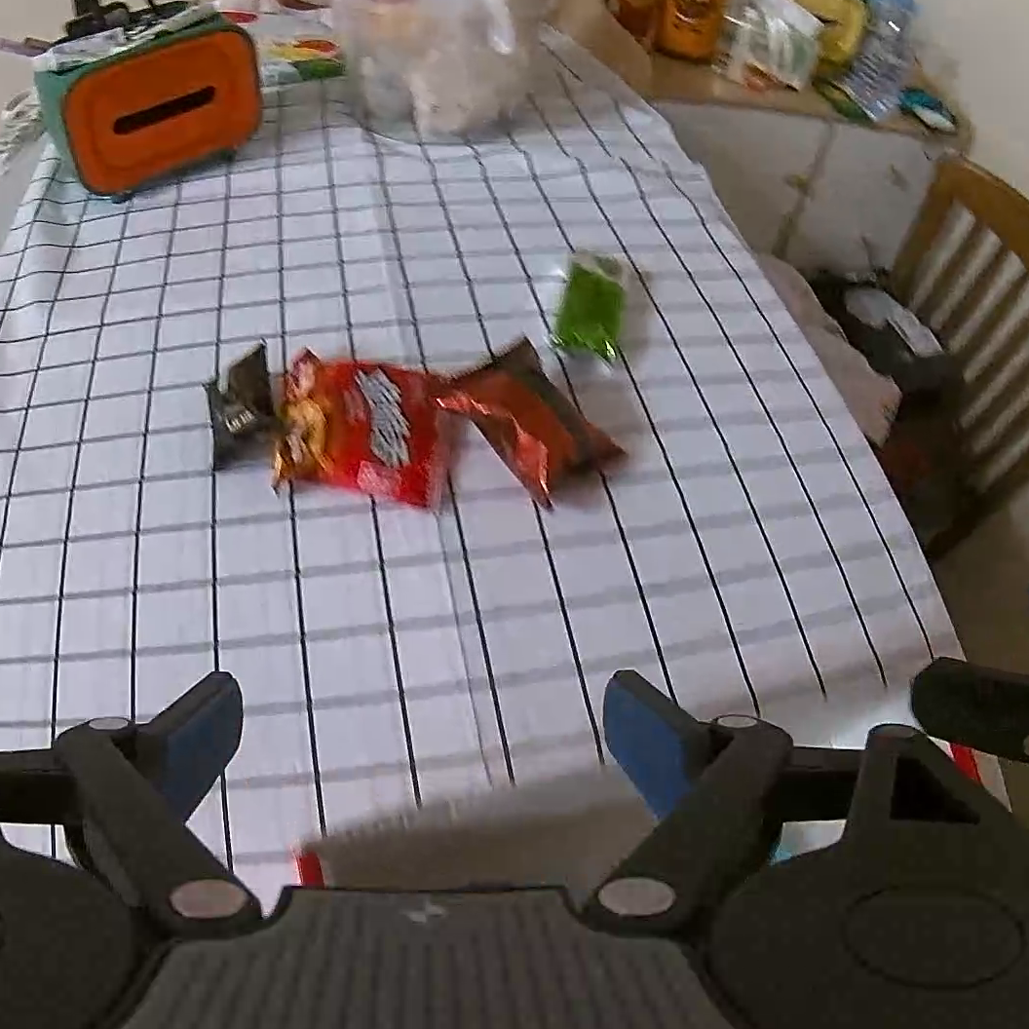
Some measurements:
Width-wise, the small black packet @ (240, 407) comes in at 42 mm.
Seen from the camera, the dark red-brown packet @ (536, 424) lies at a depth of 412 mm.
